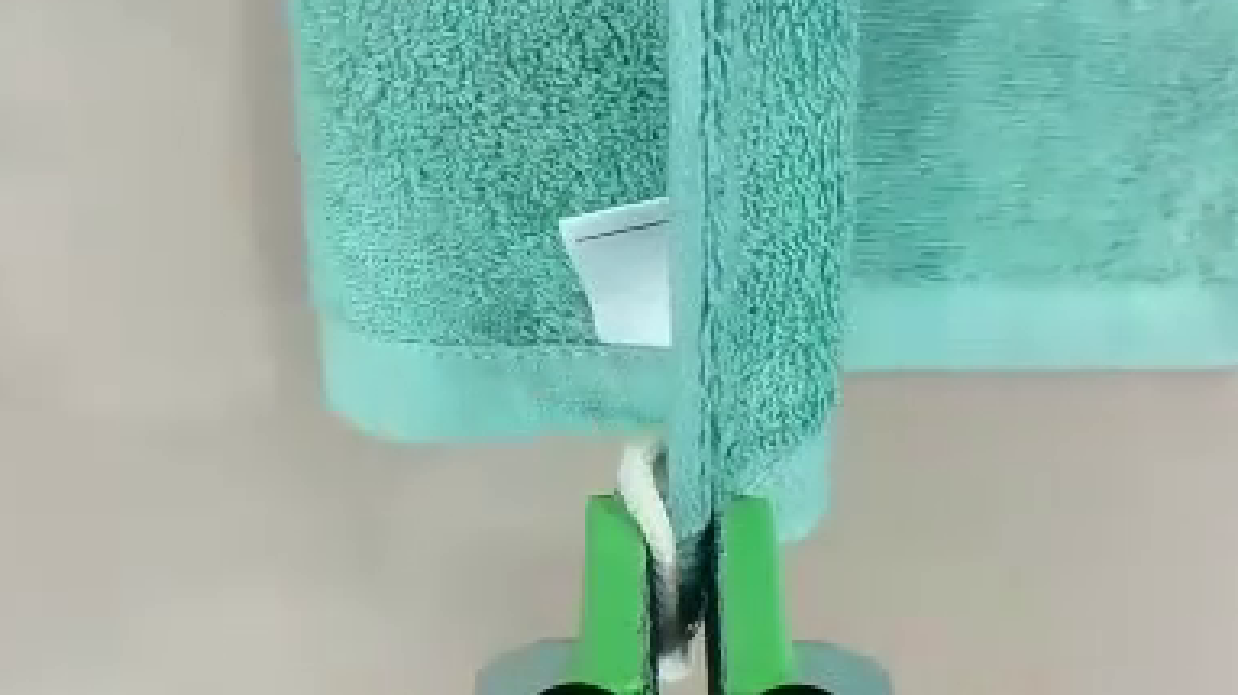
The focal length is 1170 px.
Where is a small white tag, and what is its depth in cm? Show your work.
Location: (619, 247)
Endpoints: (613, 209), (617, 345)
Span in pixels = sqrt((617 - 613)^2 + (345 - 209)^2) = 136 px
Real span ≈ 2.6 cm
Depth = focal length * real span / span in pixels = 1170 * 2.6 / 136 = 22.4 cm
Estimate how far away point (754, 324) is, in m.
0.14
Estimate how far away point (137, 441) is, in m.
0.24
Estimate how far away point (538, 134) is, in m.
0.20
